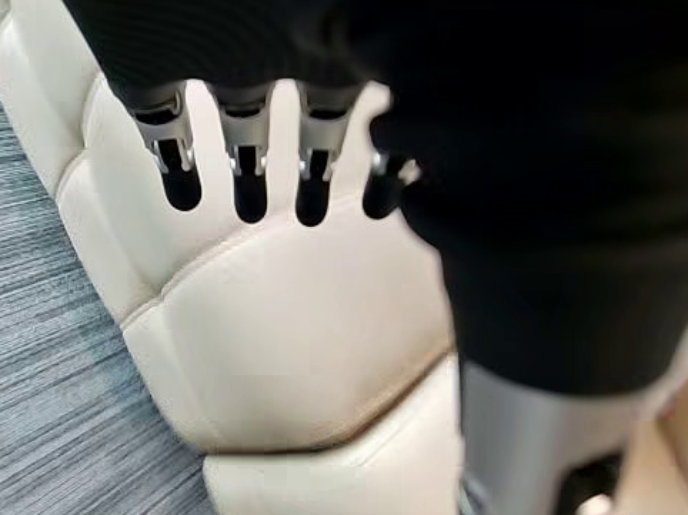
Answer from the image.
The estimated depth of the surface at (316,514) from the camera is 338 millimeters.
The distance from the camera to the surface at (62,368) is 585 millimeters.
The Euclidean distance from the surface at (196,270) to the surface at (316,514) measures 214 millimeters.
The estimated depth of the surface at (329,63) from the camera is 74 millimeters.
The actual distance between the surface at (150,124) and the surface at (329,63) is close to 76 millimeters.
